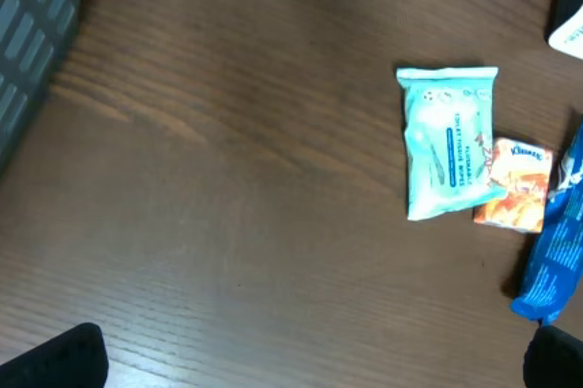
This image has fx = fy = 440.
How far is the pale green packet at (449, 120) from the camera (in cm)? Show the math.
Actual size ≈ 12.2 cm
Edges: (447, 68), (455, 209)
Size in pixels = √((455 - 447)² + (209 - 68)²) = 141 px
Depth = focal length × actual size / size in pixels = 440 × 12.2 / 141 = 38.1 cm
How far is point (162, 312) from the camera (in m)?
0.332
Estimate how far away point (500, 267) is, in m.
0.398
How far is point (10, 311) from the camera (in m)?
0.309
